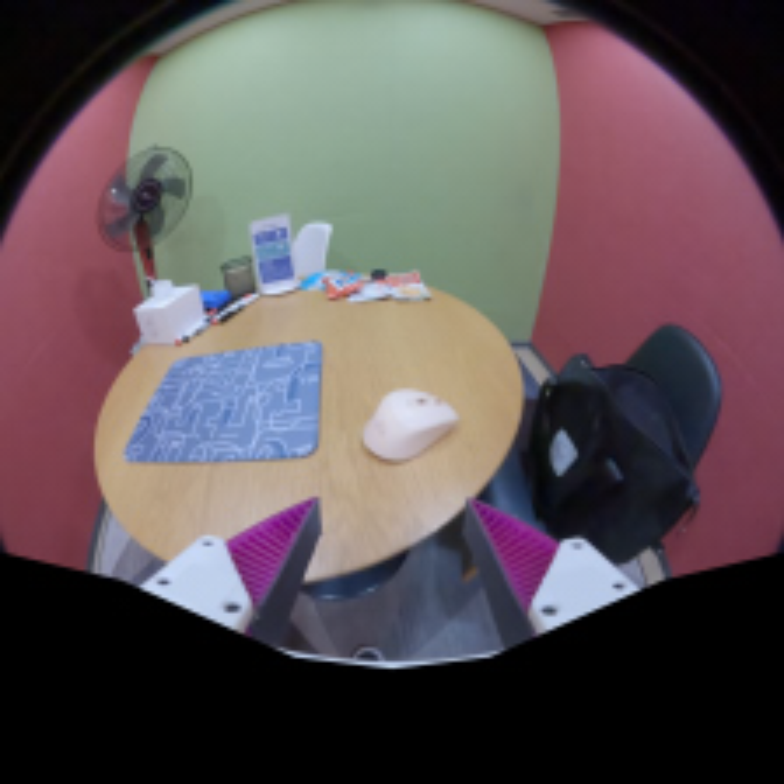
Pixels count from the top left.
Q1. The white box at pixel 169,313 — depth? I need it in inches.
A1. Around 19.7 in

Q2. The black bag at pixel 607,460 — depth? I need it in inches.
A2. Around 15.1 in

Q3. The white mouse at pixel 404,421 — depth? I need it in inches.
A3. Around 12.5 in

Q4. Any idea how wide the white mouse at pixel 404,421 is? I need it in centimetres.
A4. Around 8.8 cm

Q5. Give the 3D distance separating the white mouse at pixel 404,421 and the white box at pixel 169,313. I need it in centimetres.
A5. Around 55.0 cm

